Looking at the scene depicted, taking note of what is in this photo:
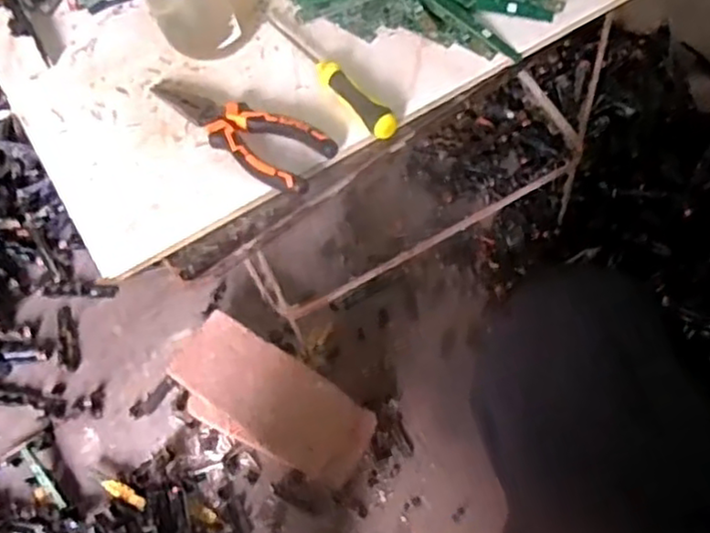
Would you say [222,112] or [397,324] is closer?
[222,112]

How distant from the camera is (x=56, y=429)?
2.971 ft

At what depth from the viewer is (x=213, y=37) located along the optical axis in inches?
22.21

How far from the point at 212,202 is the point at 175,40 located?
5.44 inches

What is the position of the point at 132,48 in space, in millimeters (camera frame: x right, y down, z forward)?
(-169, -167, 585)

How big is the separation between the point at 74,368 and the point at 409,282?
45.3cm

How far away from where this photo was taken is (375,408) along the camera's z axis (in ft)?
2.85

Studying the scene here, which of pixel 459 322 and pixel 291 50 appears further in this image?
pixel 459 322

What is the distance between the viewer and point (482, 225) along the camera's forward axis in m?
0.96

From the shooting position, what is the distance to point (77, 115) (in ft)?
1.83

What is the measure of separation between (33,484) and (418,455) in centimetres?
46.7

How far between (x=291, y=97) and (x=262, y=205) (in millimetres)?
92

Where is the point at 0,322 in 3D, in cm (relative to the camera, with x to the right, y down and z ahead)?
(-45.7, 7.8, 96.5)

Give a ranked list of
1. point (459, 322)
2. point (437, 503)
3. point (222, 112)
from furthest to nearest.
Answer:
point (459, 322), point (437, 503), point (222, 112)

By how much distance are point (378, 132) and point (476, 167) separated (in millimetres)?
528

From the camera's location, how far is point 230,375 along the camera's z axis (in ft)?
2.69

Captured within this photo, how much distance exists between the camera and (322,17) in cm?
57.7

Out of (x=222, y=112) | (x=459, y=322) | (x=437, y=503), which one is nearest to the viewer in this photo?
(x=222, y=112)

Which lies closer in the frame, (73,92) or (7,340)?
(73,92)

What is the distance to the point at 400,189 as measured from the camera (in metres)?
1.01

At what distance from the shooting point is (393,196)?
1010 millimetres

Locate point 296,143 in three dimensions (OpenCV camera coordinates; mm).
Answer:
(-40, -87, 522)

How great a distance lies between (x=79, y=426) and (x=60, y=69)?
49.5cm
